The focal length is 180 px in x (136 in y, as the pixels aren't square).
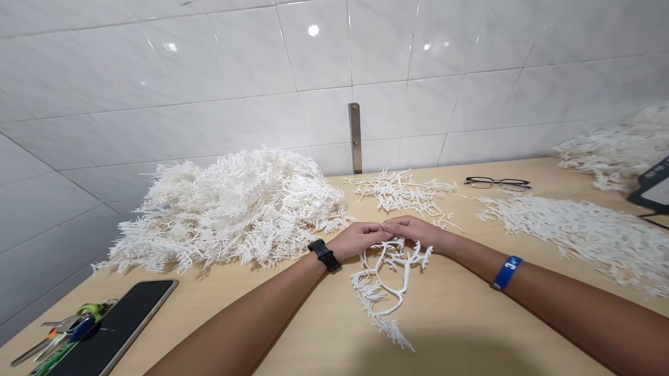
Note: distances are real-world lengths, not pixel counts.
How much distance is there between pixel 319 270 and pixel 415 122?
589 millimetres

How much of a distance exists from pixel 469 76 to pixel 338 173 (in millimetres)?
509

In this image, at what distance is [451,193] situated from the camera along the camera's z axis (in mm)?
494

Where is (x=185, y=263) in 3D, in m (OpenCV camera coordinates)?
(-0.247, 0.168, 0.299)

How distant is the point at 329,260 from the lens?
0.285m

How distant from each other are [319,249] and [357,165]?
1.478 feet

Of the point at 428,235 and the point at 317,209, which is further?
the point at 317,209

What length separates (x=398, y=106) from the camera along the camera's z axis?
1.712 feet

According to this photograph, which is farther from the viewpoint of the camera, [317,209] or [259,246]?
[317,209]

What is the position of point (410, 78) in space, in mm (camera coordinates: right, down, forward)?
(201, -387, 470)

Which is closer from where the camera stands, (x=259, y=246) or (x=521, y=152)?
(x=259, y=246)

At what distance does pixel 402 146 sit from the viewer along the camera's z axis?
620 mm

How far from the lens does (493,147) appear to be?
2.060 feet

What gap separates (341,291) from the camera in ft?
0.988

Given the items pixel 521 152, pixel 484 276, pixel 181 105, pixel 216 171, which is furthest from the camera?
pixel 521 152

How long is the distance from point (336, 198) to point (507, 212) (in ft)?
1.284

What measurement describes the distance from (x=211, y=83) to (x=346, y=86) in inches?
13.75

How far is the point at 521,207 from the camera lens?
0.406 metres

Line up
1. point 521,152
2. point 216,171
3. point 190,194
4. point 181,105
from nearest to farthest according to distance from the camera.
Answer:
point 216,171, point 190,194, point 181,105, point 521,152

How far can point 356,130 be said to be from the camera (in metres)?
0.558

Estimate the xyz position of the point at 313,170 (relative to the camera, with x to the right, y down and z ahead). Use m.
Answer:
(-0.058, -0.063, 0.489)

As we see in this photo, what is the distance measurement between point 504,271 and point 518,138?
649 millimetres

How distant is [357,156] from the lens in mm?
629
